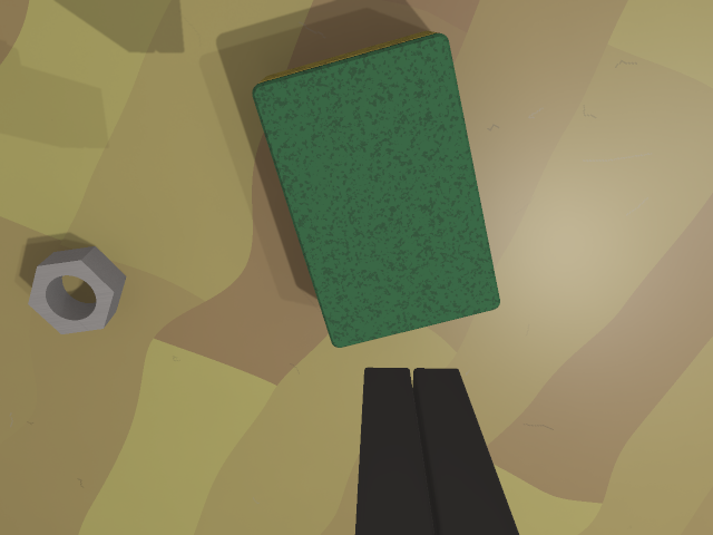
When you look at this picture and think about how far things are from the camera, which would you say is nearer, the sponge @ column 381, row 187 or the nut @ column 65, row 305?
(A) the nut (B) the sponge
(B) the sponge
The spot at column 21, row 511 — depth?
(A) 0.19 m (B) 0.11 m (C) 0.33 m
(C) 0.33 m
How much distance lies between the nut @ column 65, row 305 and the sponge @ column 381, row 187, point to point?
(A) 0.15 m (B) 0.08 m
(A) 0.15 m
